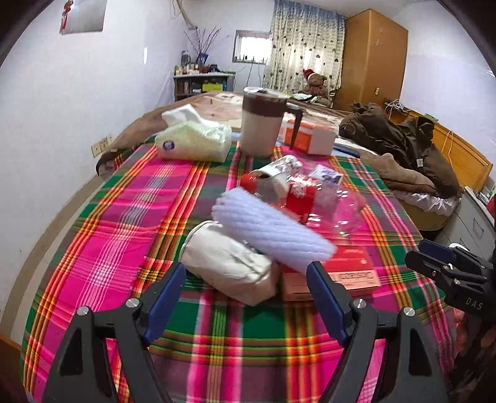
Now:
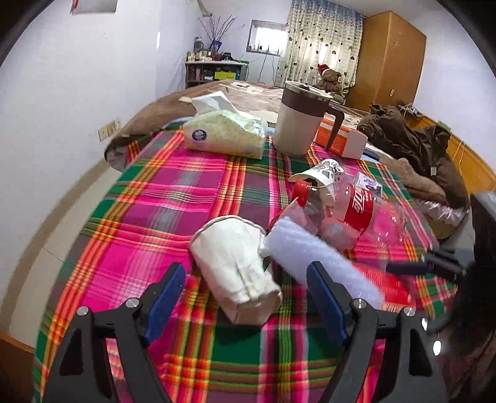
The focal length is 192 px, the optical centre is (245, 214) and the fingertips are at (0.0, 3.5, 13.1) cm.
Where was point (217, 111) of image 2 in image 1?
[183, 123]
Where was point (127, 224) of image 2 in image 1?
[104, 221]
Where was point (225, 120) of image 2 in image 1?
[190, 130]
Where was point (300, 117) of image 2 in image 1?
[259, 120]
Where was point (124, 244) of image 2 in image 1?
[100, 236]
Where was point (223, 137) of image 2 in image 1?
[188, 145]
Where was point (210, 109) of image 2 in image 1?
[178, 122]
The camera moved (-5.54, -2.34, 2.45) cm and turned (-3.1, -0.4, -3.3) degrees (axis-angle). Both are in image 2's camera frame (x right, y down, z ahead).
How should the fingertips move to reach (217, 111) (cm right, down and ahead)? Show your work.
In image 1: (183, 123)
Lens distortion: too large to triangulate
Estimated depth ≈ 28.0 cm
Right of the camera ≈ -4.6 cm
Down from the camera ≈ -17.0 cm
Offset = (right, down, depth) - fingertips = (-4.6, -17.0, 28.0) - (0.0, 3.5, 13.1) = (-4.6, -20.5, 14.9) cm
Between the fingers? no
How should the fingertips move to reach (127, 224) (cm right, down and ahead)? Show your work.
In image 1: (104, 221)
Lens distortion: too large to triangulate
Estimated depth ≈ 17.8 cm
Right of the camera ≈ -12.7 cm
Down from the camera ≈ 1.0 cm
Offset = (right, down, depth) - fingertips = (-12.7, 1.0, 17.8) - (0.0, 3.5, 13.1) = (-12.7, -2.5, 4.7) cm
Between the fingers? no
